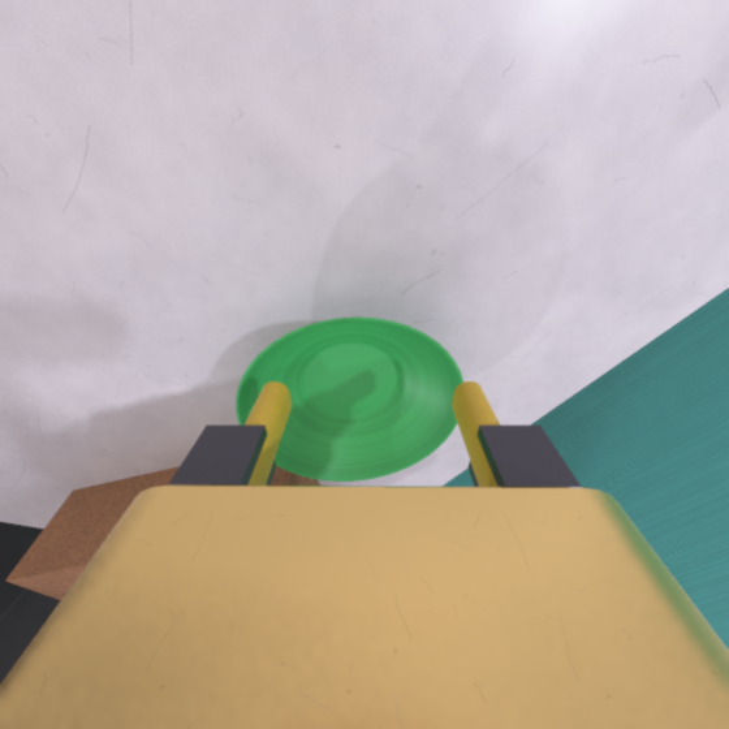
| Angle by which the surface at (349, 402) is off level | 0 deg |
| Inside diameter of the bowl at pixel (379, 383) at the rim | 5.5 inches |
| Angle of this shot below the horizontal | 53 deg |
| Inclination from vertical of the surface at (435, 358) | 42 deg |
